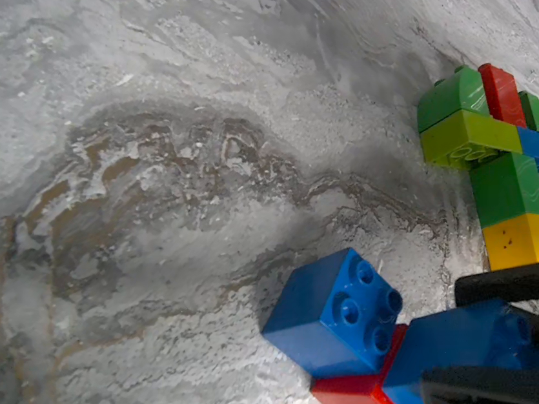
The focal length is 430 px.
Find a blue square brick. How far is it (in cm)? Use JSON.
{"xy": [335, 311], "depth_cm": 14.7}
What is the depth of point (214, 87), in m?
0.184
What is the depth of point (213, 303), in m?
0.162
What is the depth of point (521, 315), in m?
0.141
